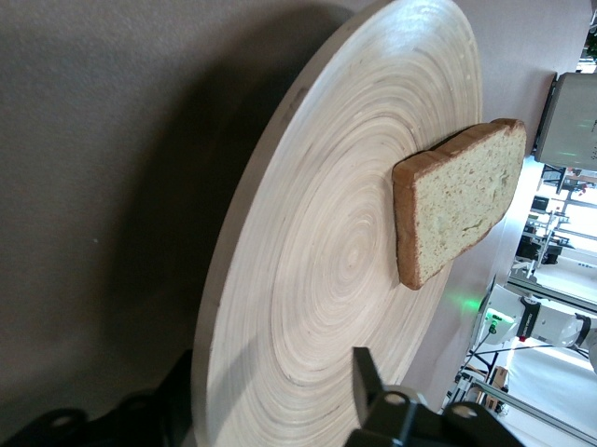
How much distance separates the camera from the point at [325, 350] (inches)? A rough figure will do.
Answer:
I'd estimate 10in.
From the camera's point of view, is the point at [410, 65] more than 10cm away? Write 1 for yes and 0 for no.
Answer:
1
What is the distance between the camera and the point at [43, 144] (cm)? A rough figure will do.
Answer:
Maybe 9cm.
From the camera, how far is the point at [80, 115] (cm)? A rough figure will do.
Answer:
I'd estimate 10cm.
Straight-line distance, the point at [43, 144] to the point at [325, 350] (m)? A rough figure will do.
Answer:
Straight line: 0.20m.
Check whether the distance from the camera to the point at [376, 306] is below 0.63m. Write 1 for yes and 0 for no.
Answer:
1
